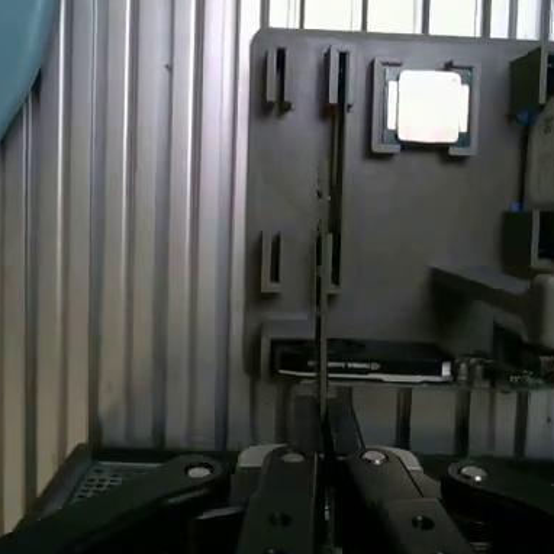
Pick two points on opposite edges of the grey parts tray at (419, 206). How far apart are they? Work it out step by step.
Physical size ~ 16.4 cm
Edges: (246, 201), (507, 210)
Apparent size = sqrt((507 - 246)**2 + (210 - 201)**2) = 261 px
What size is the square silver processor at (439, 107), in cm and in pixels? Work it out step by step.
Physical size ~ 4.9 cm
Edges: (387, 107), (469, 107)
Apparent size = 469 - 387 = 82 px
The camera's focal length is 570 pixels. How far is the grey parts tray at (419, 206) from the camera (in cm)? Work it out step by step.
Distance from the camera = focal length * physical size / apparent size = 570 * 16.4 / 261 = 35.8 cm
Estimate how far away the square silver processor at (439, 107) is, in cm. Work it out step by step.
Distance from the camera = focal length * physical size / apparent size = 570 * 4.9 / 82 = 34.1 cm
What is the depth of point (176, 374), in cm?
36.2
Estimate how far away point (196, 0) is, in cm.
35.4
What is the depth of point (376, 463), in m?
0.107
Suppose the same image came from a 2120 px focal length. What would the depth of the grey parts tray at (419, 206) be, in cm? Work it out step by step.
Distance from the camera = focal length * physical size / apparent size = 2120 * 16.4 / 261 = 133.2 cm
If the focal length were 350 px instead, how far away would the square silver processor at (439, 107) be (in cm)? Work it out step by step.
Distance from the camera = focal length * physical size / apparent size = 350 * 4.9 / 82 = 20.9 cm
